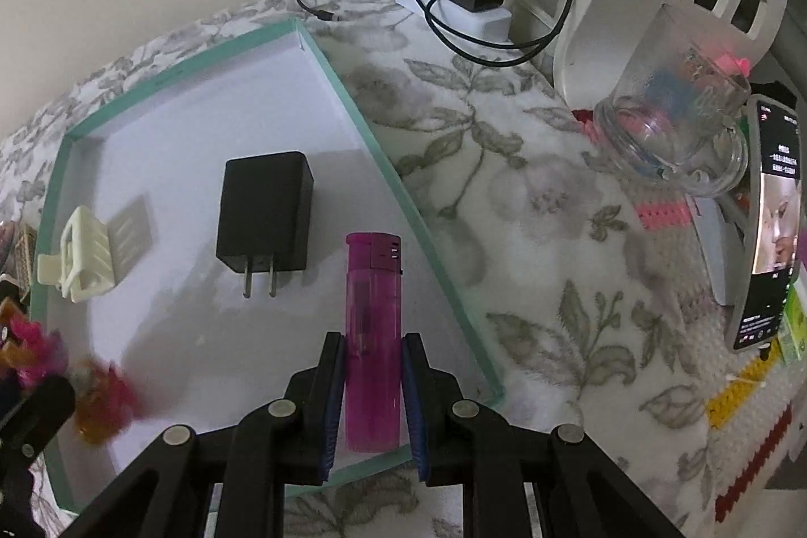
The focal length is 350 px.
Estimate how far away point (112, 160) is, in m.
0.216
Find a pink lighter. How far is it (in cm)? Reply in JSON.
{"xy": [371, 334], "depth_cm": 11.6}
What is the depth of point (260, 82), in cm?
23.2
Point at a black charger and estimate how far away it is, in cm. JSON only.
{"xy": [264, 212], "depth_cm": 14.8}
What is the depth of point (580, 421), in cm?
12.4
